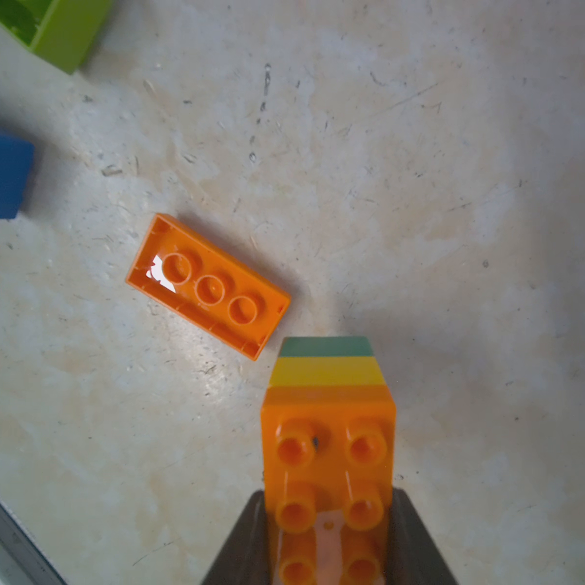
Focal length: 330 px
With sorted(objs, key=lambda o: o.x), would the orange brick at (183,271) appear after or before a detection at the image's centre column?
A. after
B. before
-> B.
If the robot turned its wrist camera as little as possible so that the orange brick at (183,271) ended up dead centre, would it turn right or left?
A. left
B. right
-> A.
